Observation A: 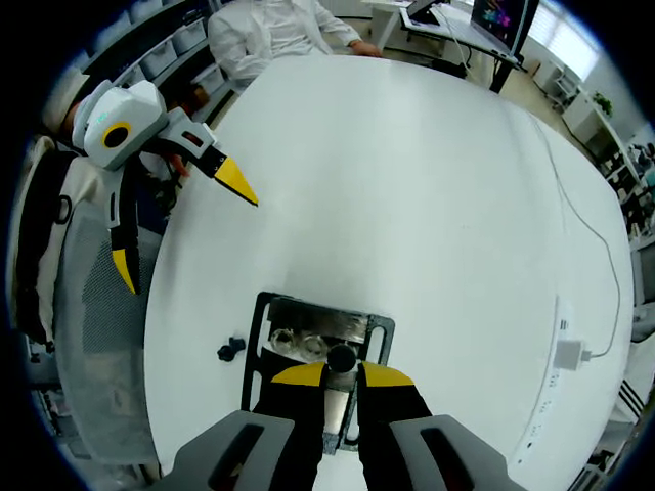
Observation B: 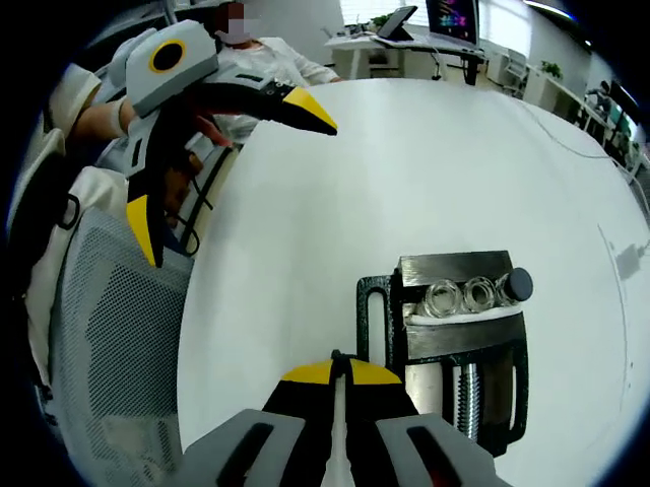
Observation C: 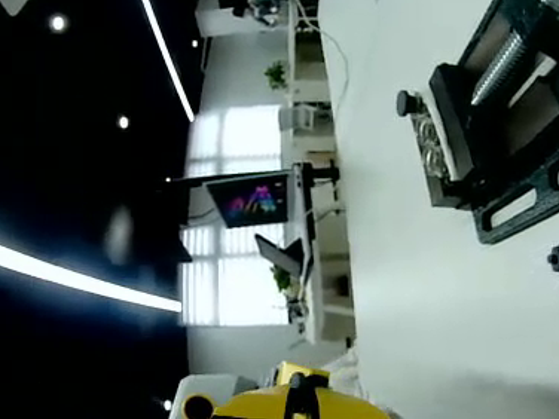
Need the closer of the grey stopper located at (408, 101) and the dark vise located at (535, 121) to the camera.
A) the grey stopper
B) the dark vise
B) the dark vise
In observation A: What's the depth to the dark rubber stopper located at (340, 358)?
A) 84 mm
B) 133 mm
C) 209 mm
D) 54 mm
B) 133 mm
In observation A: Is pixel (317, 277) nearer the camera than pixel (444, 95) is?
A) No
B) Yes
B) Yes
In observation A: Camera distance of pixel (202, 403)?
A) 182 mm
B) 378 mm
A) 182 mm
